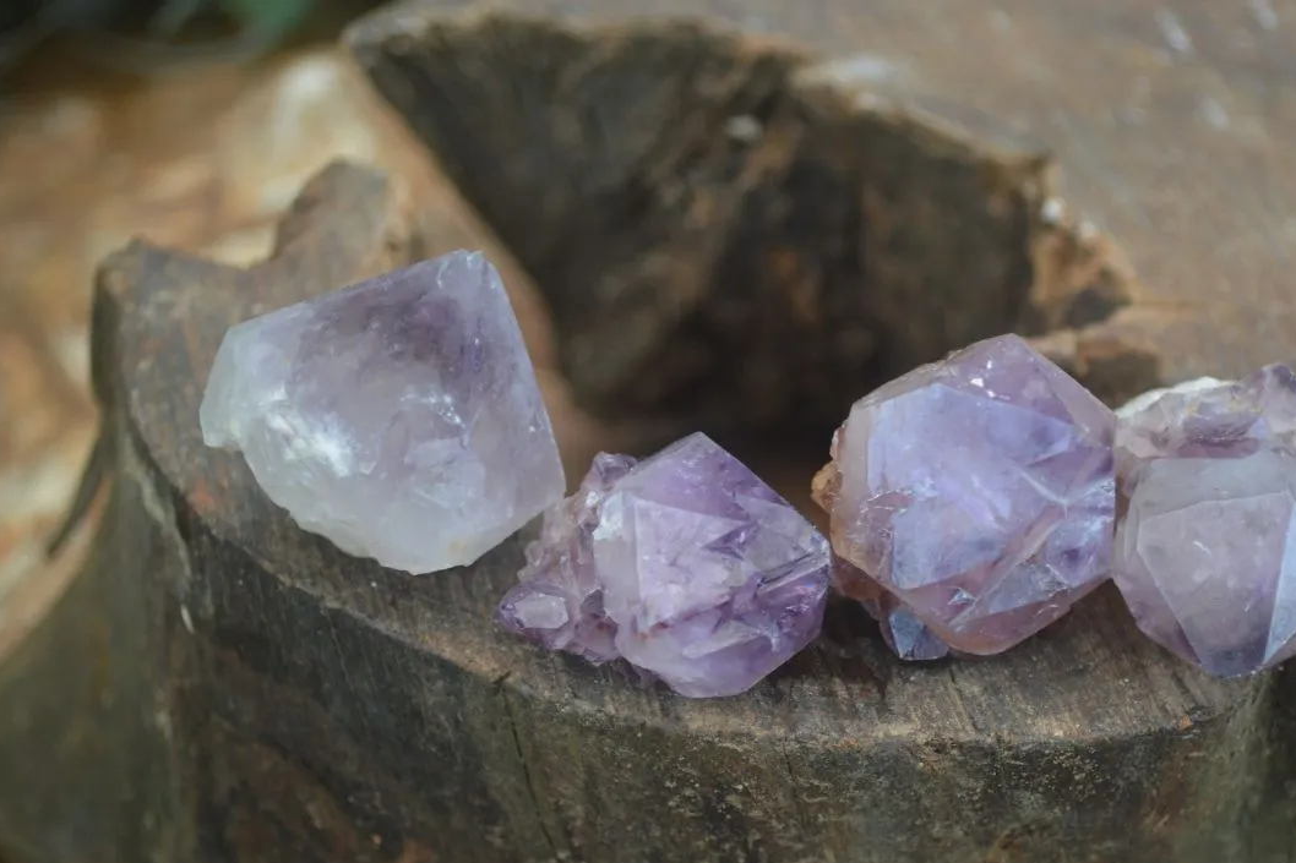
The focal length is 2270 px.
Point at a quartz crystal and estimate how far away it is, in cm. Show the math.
Location: (392, 415)
Opposite edges: (212, 369), (556, 458)
Apparent span = √((556 − 212)² + (458 − 369)²) = 355 px
Physical span ≈ 4.7 cm
Distance from the camera = focal length × physical span / apparent span = 2270 × 4.7 / 355 = 30.1 cm
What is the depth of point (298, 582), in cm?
30.3
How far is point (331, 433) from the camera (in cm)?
29.6
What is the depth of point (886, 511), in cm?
29.3
